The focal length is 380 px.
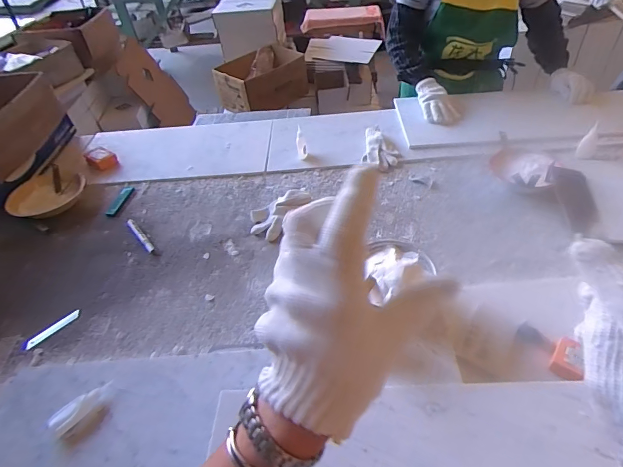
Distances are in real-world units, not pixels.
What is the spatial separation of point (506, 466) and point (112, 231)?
3.168 feet

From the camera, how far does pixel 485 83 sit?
1284 mm

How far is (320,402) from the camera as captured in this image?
0.221m

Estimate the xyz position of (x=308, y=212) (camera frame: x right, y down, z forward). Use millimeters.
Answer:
(-1, -13, 243)

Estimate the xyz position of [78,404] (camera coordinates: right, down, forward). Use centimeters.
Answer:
(-38.3, 28.3, 65.2)

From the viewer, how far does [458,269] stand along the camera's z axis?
0.787m

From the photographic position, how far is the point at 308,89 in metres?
2.073

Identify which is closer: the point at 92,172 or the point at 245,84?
the point at 92,172

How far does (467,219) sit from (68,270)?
94.8cm

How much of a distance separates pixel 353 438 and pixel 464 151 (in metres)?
0.828

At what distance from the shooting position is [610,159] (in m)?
0.973

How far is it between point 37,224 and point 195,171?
0.426m

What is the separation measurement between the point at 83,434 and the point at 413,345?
0.541 metres

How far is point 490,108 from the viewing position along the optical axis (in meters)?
1.211

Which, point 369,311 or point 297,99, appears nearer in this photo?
point 369,311

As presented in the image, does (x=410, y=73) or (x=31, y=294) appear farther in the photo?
(x=410, y=73)

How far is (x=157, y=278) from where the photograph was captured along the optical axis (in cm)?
87.6

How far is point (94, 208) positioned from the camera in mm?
1095

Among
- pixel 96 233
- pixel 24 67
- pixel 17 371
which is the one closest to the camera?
pixel 17 371

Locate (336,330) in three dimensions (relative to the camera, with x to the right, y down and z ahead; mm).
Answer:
(15, 56, 221)

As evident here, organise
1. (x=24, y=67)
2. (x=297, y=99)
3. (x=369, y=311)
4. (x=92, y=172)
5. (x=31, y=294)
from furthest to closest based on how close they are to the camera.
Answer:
(x=297, y=99) → (x=24, y=67) → (x=92, y=172) → (x=31, y=294) → (x=369, y=311)

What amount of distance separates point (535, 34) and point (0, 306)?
1.730 meters

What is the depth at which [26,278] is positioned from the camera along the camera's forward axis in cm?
90.3
